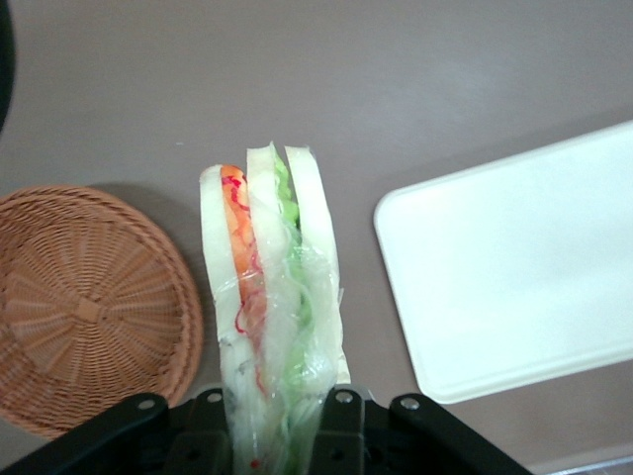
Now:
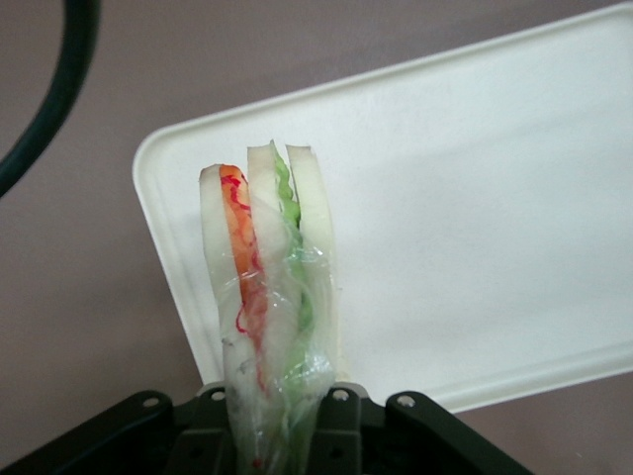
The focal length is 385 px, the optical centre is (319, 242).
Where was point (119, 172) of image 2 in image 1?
[358, 218]
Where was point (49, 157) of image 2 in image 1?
hidden
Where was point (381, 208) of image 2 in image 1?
[528, 236]
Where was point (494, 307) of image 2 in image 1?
[604, 300]
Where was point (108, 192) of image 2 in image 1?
[350, 231]
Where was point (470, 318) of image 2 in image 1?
[587, 307]
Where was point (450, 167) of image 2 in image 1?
[573, 209]
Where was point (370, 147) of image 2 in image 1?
[521, 198]
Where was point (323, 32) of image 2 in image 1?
[492, 128]
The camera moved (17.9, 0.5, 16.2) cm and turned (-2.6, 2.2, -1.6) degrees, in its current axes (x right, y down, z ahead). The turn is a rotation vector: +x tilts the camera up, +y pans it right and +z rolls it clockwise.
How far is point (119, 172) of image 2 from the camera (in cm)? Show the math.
Same point in image 1: (358, 218)
Lens distortion: small
Corrected for the turn = (358, 218) rotated by (2.6, -2.2, 1.6) degrees = (344, 201)
Parallax in x = 344 - 119 = 225 px
Pixels from centre = 344 - 319 = 25 px
Depth = (focal length * move right - pixels from centre * move ahead) / parallax = (385 * 17.9 - 25 * 16.2) / 225 = (6891.5 - 405) / 225 = 6486.5 / 225 = 28.8 cm
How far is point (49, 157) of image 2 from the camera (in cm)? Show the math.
Same point in image 1: hidden, so can't triangulate
Depth: about 28.1 cm
